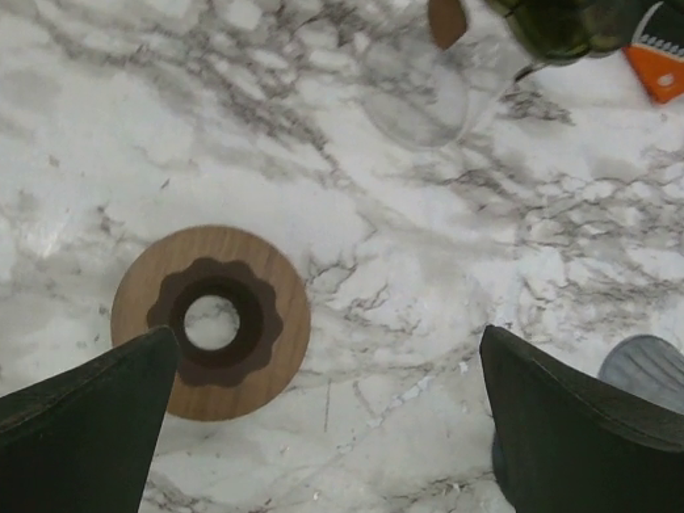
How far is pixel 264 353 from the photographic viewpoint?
26.8 centimetres

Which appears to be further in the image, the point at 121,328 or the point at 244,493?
the point at 244,493

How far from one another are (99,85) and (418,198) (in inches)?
7.84

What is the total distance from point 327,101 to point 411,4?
3.97 inches

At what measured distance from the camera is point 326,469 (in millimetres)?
298

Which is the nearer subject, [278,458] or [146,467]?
[146,467]

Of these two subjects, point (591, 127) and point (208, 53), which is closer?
point (208, 53)

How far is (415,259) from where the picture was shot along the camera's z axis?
13.22 inches

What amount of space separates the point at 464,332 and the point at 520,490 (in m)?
0.23

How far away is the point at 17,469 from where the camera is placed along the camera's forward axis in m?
0.08

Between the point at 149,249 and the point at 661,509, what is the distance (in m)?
0.24

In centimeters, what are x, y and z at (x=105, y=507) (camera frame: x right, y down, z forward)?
(-4.9, 5.2, 10.5)

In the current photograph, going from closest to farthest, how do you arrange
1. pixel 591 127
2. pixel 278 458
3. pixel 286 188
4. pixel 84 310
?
pixel 84 310 → pixel 278 458 → pixel 286 188 → pixel 591 127

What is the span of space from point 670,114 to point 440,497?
0.37 metres

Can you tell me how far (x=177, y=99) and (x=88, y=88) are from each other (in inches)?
1.81

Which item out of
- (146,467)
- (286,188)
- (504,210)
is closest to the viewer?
(146,467)

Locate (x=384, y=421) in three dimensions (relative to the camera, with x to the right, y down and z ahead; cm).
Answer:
(2.6, 10.2, 31.4)

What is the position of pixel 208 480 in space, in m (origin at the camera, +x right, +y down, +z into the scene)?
(-0.073, 0.122, 0.276)

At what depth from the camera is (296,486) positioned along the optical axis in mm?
292

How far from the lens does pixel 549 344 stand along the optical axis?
14.33 inches

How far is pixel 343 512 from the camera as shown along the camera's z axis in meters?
0.30

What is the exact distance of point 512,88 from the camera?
1.250ft

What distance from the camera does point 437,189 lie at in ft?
1.14
